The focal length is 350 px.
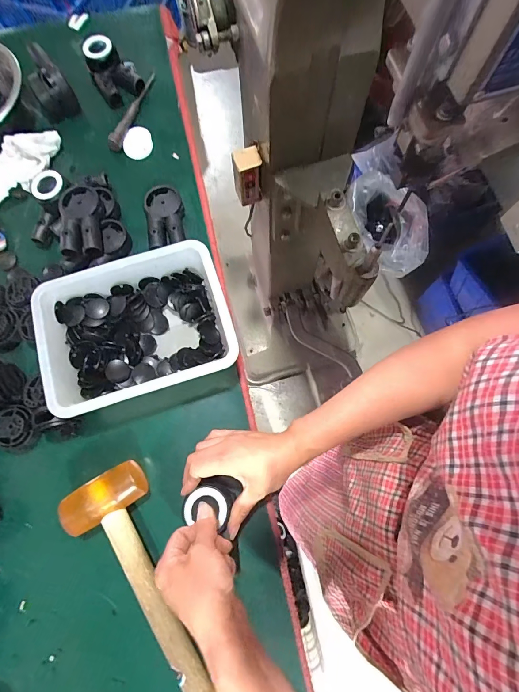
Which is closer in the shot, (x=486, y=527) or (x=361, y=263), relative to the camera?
(x=486, y=527)

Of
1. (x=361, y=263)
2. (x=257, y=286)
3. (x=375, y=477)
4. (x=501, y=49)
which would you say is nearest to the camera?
(x=501, y=49)

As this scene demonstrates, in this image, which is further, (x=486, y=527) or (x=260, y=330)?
(x=260, y=330)

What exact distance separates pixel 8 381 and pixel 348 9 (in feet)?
1.98

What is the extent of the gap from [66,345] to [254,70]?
1.528 feet

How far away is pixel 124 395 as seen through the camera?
40.5cm

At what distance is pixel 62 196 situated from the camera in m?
0.49

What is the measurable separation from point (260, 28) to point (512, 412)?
50.4 centimetres

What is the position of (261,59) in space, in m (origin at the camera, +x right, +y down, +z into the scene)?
(0.002, -0.377, 0.458)

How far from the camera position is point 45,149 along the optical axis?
21.32 inches

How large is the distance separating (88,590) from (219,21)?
32.14 inches

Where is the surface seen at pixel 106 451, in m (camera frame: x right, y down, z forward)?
(-0.201, 0.140, 0.460)

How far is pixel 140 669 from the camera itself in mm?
394

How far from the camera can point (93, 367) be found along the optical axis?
447mm

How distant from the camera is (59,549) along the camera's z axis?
43.2cm

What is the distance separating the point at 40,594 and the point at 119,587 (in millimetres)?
97

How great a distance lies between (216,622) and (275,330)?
1.01 meters

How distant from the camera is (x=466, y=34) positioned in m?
0.20

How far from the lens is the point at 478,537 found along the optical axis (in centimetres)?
19.3

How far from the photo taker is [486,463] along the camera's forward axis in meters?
0.21

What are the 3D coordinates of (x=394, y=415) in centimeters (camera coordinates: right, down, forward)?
(14.5, 7.5, 37.3)

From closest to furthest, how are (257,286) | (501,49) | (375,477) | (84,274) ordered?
(501,49) → (375,477) → (84,274) → (257,286)
